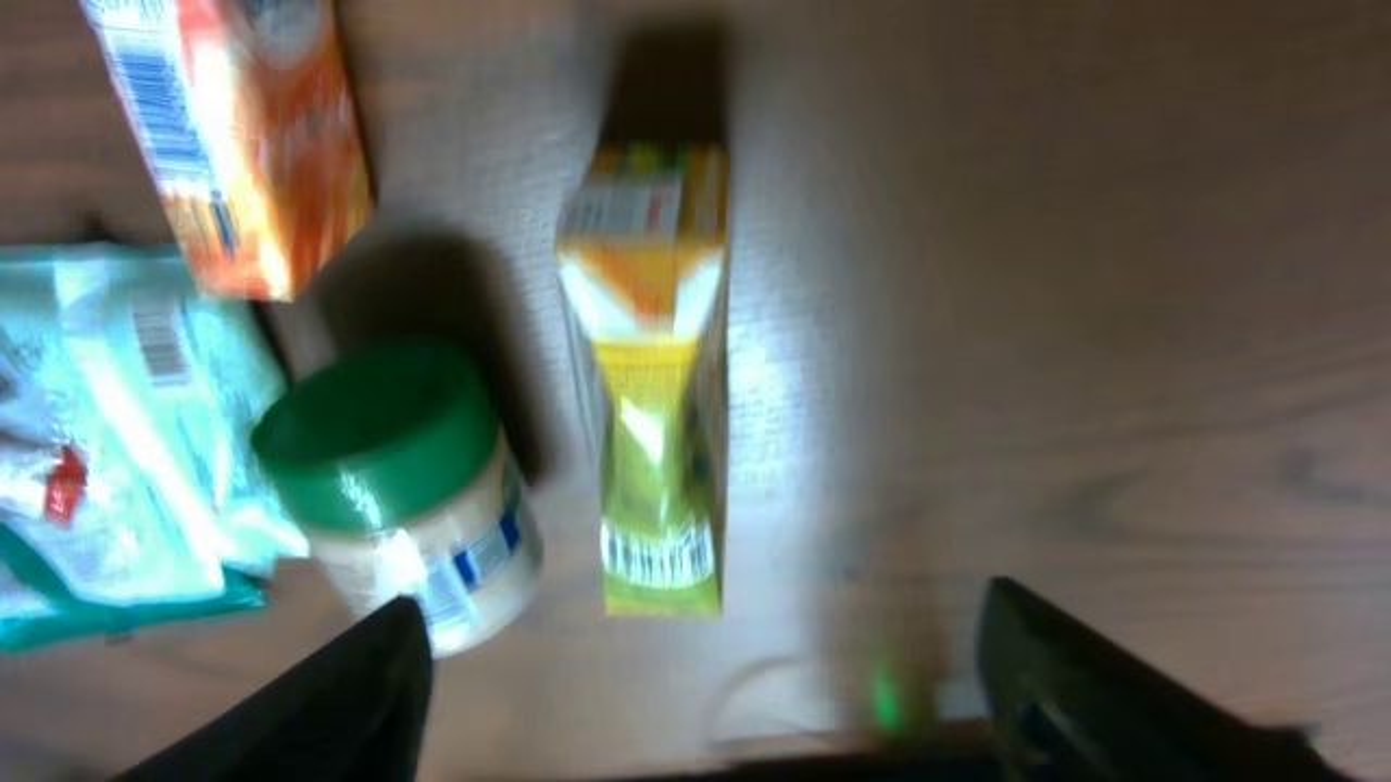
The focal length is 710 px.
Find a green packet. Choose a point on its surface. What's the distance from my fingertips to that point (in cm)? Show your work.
Where the fingertips would meet: pixel (686, 646), depth: about 9.5 cm
Green packet: pixel (644, 237), depth: about 15.2 cm
Ahead = object depth - fingertip depth = 15.2 - 9.5 = 5.7 cm
Right of the fingertips: about -0.9 cm
Down from the fingertips: about -6.7 cm
Straight-line distance = sqrt(ahead^2 + right^2 + down^2) = sqrt(5.7^2 + (-0.9)^2 + (-6.7)^2) = 8.8 cm
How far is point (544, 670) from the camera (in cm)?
34.6
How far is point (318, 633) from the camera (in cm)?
33.5
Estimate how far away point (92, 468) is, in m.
0.24
